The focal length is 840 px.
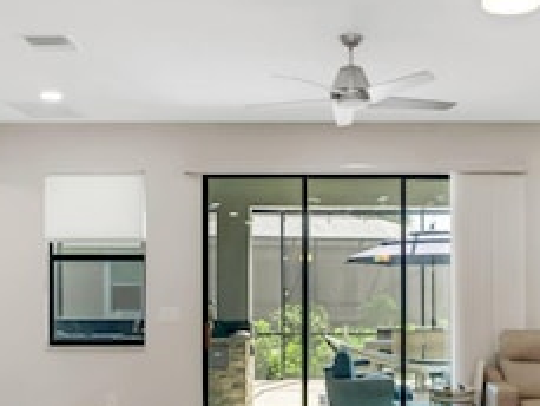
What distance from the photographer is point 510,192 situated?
6650 millimetres

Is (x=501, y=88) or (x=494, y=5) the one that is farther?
(x=501, y=88)

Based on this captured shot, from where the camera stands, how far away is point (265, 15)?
14.1 feet

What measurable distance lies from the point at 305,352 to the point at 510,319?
169 cm

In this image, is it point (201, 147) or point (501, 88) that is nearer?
point (501, 88)

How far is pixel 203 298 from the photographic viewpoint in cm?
689

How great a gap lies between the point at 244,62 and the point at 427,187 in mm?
2434

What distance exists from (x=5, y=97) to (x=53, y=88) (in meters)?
0.48

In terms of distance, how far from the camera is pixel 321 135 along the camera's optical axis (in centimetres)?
690

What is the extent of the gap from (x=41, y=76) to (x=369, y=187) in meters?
2.72

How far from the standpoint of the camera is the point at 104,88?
5920 millimetres

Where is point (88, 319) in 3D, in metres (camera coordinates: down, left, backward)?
(0.97, 1.47, -7.03)

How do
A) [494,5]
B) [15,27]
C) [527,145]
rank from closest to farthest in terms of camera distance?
[494,5] < [15,27] < [527,145]

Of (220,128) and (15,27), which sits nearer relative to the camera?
(15,27)

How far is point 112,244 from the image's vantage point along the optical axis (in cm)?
707

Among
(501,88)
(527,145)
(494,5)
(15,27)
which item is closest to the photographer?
(494,5)

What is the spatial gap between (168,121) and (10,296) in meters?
1.92

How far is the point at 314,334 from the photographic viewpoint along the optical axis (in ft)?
22.5

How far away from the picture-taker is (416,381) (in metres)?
6.82

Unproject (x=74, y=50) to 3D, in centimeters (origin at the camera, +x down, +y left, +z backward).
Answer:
(-84, 108, -502)

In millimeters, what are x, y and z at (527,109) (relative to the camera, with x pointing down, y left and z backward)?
(-695, -1936, -6275)

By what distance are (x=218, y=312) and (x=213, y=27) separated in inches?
119

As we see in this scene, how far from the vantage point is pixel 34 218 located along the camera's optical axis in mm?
7120
